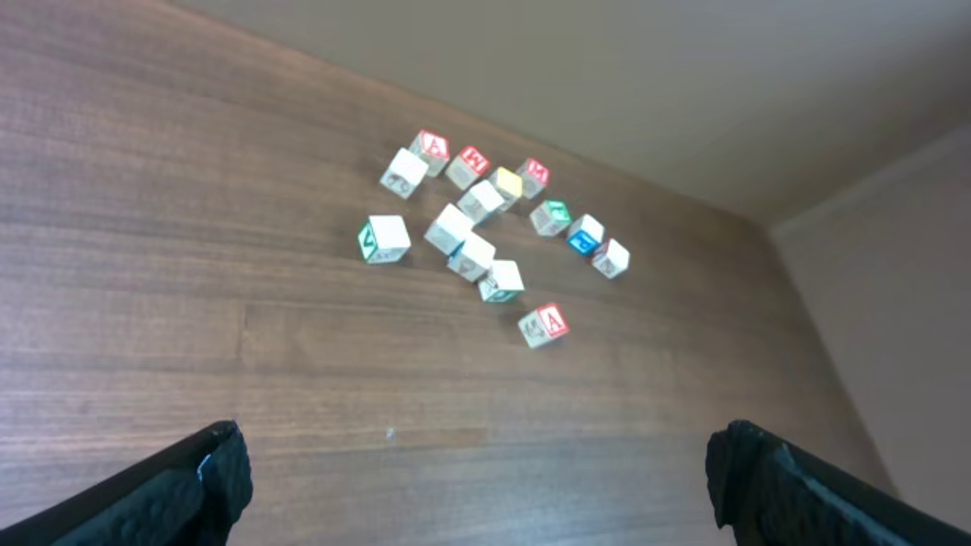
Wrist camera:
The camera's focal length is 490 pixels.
Q1. Am I right that the cube seen at (383,240) is wider than 3 in? Write 1 for yes and 0 for no.
A1. 0

